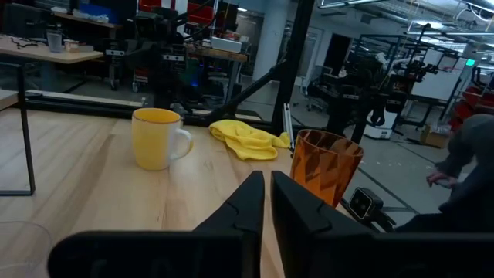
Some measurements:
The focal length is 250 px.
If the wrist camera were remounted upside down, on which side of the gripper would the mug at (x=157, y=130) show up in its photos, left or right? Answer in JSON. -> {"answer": "right"}
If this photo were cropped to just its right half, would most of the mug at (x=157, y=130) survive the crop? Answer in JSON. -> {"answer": "no"}
